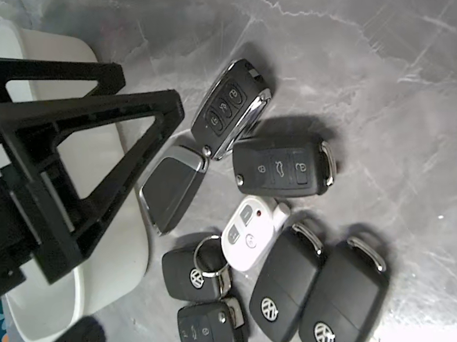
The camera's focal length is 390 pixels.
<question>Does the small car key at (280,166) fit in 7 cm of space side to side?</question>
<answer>Yes</answer>
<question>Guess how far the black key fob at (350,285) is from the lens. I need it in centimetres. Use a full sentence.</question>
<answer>From the viewpoint of this photo, the black key fob at (350,285) is 20 cm away.</answer>
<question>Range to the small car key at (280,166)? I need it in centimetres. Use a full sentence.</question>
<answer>Along the camera's viewing axis, the small car key at (280,166) is 22 cm out.</answer>
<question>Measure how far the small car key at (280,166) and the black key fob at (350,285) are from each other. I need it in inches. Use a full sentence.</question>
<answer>From the small car key at (280,166) to the black key fob at (350,285) it is 3 in.</answer>
